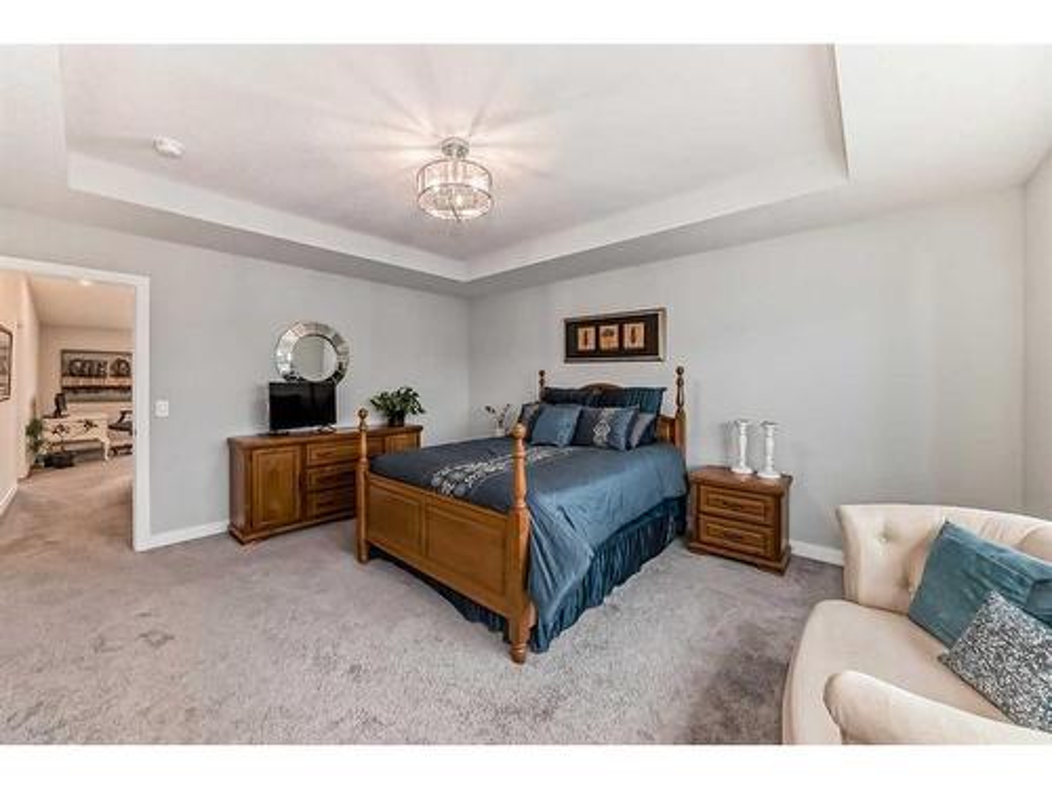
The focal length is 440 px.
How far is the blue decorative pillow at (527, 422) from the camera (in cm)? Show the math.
Endpoints: (541, 402), (526, 439)
True size ~ 36.6 cm
Apparent size = sqrt((541 - 526)**2 + (439 - 402)**2) = 40 px
Distance = focal length * true size / apparent size = 440 * 36.6 / 40 = 402.6 cm
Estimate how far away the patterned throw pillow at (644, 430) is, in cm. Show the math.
Endpoints: (644, 411), (635, 448)
True size ~ 30.0 cm
Apparent size = sqrt((644 - 635)**2 + (448 - 411)**2) = 38 px
Distance = focal length * true size / apparent size = 440 * 30.0 / 38 = 347.4 cm
